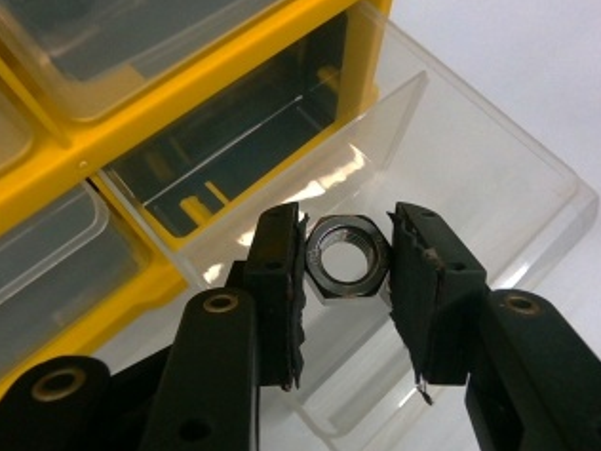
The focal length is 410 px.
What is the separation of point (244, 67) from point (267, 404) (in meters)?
0.150

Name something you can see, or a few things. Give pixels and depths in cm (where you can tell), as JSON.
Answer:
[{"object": "hex nut", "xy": [345, 257]}, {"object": "drawer", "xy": [465, 187], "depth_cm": 18.4}]

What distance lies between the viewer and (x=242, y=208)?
133 millimetres

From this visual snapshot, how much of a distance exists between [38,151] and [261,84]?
0.412ft

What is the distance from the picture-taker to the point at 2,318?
0.508ft

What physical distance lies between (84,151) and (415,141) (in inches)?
5.31

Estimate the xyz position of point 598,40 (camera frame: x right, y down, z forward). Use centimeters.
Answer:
(21.8, -13.5, 29.5)

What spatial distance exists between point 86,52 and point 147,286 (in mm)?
120

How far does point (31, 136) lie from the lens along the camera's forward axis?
0.110 metres

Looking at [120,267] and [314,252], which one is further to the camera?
[120,267]

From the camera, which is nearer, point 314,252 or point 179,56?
point 314,252

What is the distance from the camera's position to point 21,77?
0.098m

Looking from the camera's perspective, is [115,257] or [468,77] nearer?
[115,257]

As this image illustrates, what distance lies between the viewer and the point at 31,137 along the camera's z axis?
4.35 inches

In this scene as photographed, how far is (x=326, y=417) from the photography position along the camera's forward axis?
0.639ft

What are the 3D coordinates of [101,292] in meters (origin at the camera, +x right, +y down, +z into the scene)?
(-0.090, 0.030, 0.189)

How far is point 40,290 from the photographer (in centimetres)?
15.9

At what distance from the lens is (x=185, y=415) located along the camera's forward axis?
0.154ft
